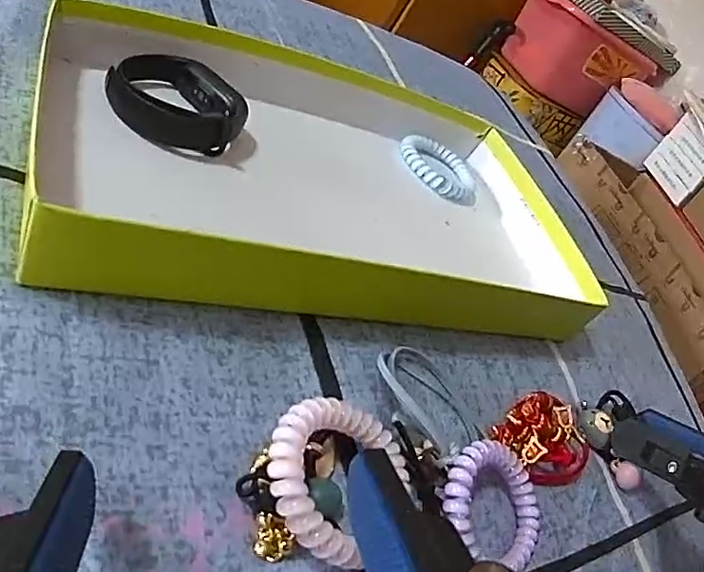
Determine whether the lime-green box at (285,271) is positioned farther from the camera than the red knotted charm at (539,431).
nope
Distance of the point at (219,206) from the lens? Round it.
22 cm
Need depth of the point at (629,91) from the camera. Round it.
106 cm
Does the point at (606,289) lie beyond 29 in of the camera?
nope
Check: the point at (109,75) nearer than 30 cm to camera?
yep
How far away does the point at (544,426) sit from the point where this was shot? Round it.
23 cm
